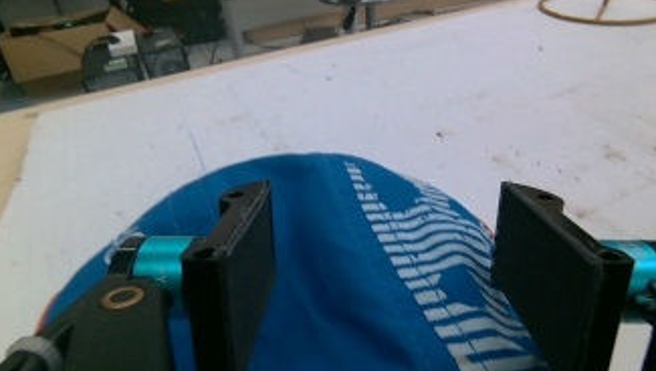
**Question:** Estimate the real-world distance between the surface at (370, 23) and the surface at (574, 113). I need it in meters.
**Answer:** 1.086m

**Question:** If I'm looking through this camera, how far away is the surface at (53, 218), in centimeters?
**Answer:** 29.7cm

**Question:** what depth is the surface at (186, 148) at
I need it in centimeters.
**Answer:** 35.7cm

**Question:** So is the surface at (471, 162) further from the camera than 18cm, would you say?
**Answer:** yes

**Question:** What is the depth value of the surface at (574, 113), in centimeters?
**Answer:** 33.8cm

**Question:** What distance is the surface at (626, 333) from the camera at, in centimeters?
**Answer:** 18.0cm

